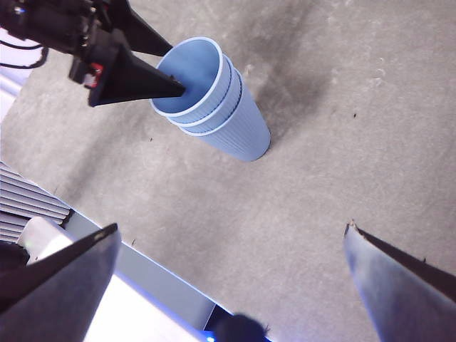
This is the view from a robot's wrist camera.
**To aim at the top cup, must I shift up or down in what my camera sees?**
up

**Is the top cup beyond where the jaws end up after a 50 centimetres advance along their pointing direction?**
No.

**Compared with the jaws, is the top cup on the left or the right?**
left

